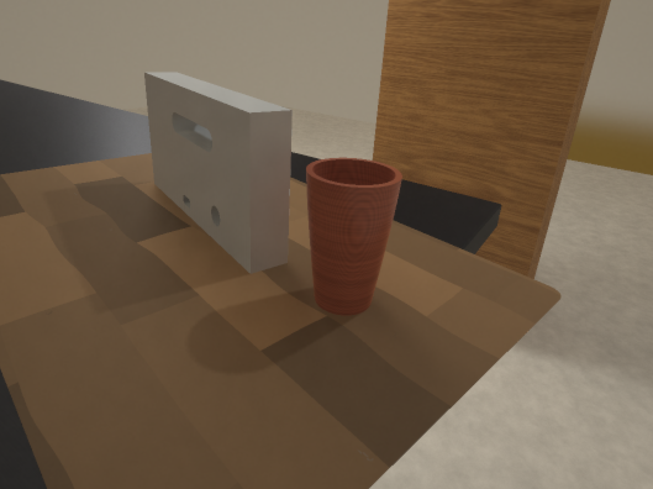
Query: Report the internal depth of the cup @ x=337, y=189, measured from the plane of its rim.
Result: 8.4 cm.
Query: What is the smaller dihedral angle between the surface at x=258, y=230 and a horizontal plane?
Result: 90 deg.
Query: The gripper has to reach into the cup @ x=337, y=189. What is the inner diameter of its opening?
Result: 5.0 cm.
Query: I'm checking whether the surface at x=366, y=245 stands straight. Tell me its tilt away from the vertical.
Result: 6 deg.
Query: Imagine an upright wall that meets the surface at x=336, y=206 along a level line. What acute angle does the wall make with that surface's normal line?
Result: 85 deg.
